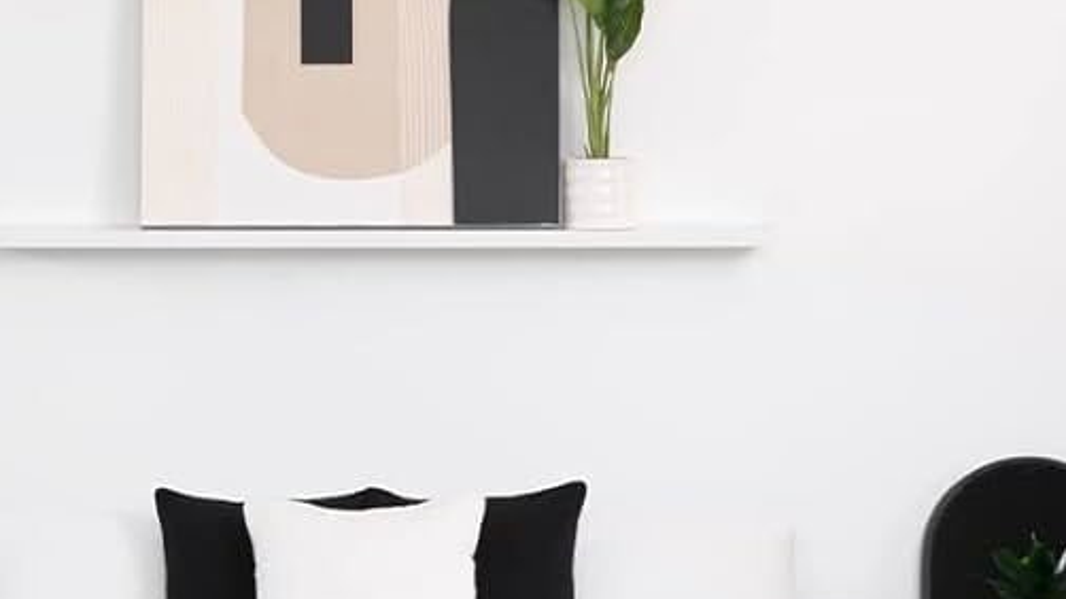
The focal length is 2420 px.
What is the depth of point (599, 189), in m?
4.562
